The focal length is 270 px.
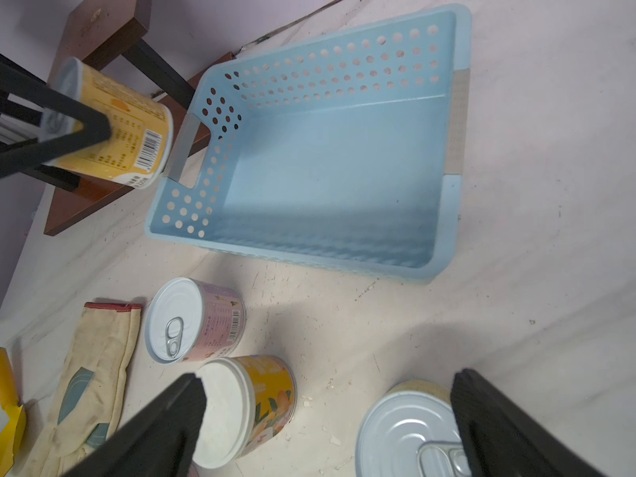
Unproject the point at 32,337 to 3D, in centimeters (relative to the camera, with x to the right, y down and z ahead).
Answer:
(-48.7, 15.8, 47.3)

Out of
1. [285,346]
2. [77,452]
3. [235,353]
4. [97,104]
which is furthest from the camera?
[77,452]

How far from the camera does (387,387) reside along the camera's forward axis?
0.737ft

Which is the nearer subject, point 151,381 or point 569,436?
point 569,436

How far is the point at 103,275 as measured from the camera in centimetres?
44.4

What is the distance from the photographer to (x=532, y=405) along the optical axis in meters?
0.184

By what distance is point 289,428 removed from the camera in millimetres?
249

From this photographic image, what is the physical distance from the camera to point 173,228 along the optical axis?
12.41 inches

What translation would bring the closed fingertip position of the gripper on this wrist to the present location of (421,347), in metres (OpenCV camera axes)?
(0.083, 0.036, 0.127)

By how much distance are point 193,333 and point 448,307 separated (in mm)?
228

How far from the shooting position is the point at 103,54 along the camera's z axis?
297mm

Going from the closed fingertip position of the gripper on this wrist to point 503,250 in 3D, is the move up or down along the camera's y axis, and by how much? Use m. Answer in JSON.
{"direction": "up", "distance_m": 0.040}

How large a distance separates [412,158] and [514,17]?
0.599 ft

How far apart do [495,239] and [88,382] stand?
0.491m

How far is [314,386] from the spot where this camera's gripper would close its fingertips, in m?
0.174

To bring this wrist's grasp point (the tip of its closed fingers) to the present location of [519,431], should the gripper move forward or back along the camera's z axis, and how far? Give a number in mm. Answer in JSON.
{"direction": "back", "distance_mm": 31}

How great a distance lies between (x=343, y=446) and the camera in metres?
0.226

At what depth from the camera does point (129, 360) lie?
359mm

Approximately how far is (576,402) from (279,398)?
0.213 metres

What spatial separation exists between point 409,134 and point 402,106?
3.6cm

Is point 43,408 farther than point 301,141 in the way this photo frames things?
Yes

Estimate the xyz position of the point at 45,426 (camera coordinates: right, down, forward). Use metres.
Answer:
(-0.361, 0.233, 0.369)

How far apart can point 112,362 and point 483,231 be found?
44.7cm

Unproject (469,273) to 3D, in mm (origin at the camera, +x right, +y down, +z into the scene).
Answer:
(129, 27, 224)

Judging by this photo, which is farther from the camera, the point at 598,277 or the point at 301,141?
the point at 301,141

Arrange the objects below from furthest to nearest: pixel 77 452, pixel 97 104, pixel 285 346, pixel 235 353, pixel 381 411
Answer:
pixel 77 452 > pixel 235 353 > pixel 285 346 > pixel 97 104 > pixel 381 411

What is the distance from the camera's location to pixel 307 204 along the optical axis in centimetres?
31.3
